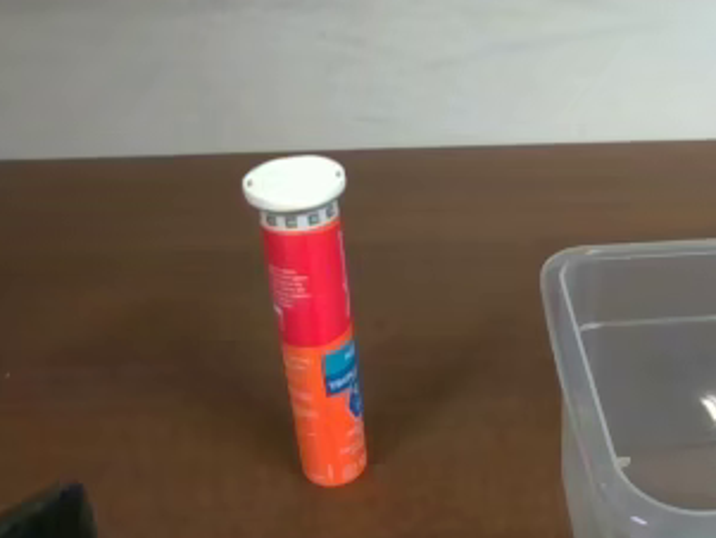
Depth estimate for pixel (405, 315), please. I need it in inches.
17.0 in.
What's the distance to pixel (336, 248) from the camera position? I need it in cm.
27.7 cm.
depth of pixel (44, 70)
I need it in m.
0.629 m.
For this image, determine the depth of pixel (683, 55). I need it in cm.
57.2 cm.
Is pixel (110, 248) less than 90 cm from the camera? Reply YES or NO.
YES.
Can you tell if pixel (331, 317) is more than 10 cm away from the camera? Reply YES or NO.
YES.
